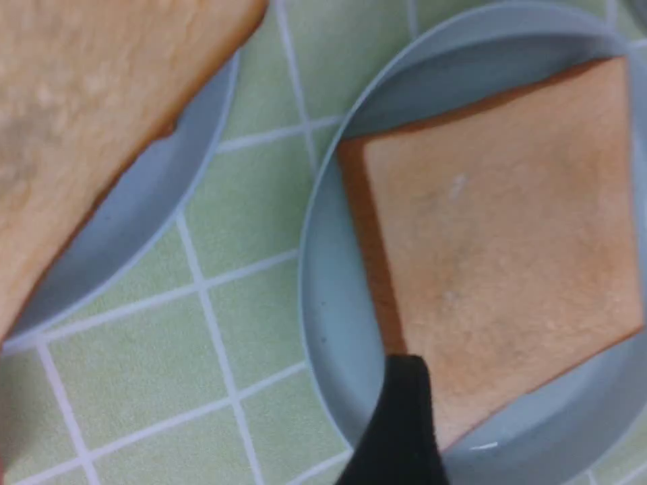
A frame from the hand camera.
[request] distance from the surface at (254, 433) to the surface at (478, 287)? Reply in plain English.
[reply] approx 95 millimetres
[request] Find the distance between the surface at (488, 202) and the camera. Reply in plain English.
[reply] Estimated at 216 millimetres.
[request] What's the camera's distance to the slice near (499, 222)? Reply in plain English. Write "N/A" for anything that's not in the picture.
[reply] About 219 millimetres.
